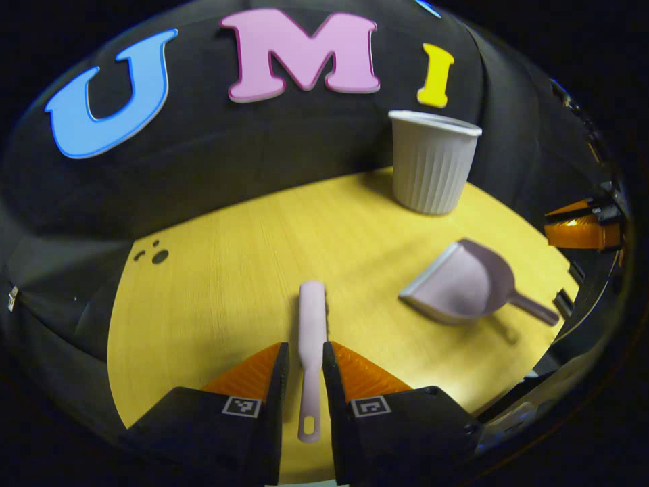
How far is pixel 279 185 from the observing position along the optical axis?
535 millimetres

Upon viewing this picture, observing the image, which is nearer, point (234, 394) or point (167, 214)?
point (234, 394)

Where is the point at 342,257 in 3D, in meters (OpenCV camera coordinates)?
(0.036, 0.032, 0.434)

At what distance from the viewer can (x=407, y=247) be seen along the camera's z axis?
1.462 feet

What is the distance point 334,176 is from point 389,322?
0.46m

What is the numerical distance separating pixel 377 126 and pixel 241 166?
359 millimetres

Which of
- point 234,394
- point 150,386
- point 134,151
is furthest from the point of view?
point 134,151

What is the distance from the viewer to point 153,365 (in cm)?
23.7

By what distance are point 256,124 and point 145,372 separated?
59.3cm

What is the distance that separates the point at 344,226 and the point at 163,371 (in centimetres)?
51.6

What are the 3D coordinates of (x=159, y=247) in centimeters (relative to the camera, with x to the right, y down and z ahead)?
(-44.6, 1.1, 46.4)

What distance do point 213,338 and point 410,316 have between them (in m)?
0.33

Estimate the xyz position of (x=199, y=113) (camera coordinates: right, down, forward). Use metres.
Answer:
(-0.218, -0.275, 0.280)

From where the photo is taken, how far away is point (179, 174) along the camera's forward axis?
0.36m

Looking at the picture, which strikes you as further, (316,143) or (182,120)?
(316,143)

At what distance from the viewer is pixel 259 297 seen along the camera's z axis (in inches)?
14.43

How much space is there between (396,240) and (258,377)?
1.402ft

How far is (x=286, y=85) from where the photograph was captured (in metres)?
0.30

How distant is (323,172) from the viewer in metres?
0.56

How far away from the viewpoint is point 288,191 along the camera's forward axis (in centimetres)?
61.2

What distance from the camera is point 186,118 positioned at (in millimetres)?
273

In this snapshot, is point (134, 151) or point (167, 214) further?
point (167, 214)

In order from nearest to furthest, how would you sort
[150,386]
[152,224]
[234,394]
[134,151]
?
[234,394], [150,386], [134,151], [152,224]
